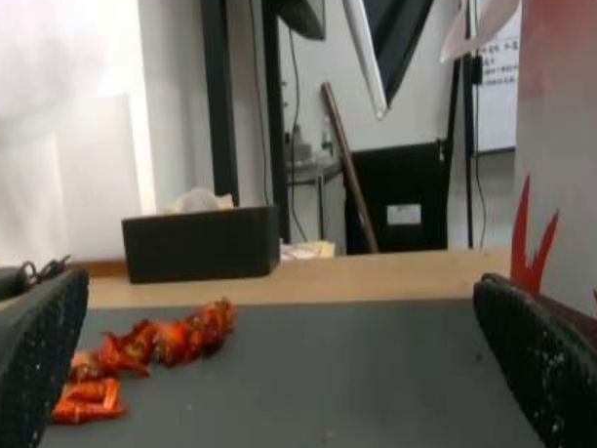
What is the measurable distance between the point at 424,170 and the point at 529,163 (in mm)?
2385

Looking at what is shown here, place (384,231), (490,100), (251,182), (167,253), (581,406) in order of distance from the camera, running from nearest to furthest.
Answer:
(581,406)
(167,253)
(251,182)
(490,100)
(384,231)

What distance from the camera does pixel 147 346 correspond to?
40.8cm

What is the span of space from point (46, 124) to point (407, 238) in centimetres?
220.4

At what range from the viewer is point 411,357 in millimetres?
404

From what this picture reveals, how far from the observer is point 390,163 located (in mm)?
2720

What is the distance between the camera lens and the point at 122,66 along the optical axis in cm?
81.3

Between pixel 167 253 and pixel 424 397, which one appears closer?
pixel 424 397

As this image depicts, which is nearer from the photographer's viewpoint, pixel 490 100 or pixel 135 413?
pixel 135 413

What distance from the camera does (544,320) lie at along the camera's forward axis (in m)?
0.102

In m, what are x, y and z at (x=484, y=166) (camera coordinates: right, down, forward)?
(0.954, -0.219, 2.619)

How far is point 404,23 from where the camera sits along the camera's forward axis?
4.234ft

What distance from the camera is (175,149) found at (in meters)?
0.934

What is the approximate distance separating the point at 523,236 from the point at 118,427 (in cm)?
31.4

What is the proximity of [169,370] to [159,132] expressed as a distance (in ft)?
1.794

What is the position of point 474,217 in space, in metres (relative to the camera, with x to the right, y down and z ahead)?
(0.923, -0.021, 2.656)

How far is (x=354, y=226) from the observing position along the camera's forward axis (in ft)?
9.436

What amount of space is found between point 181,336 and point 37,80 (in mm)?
639

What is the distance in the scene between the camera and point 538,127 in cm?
34.0

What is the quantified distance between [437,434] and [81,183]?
0.713 meters

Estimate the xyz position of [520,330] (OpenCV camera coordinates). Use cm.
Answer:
(4.8, 1.8, 11.0)

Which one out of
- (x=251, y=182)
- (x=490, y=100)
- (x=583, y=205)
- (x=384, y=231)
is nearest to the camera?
(x=583, y=205)

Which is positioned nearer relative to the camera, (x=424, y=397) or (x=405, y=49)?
(x=424, y=397)
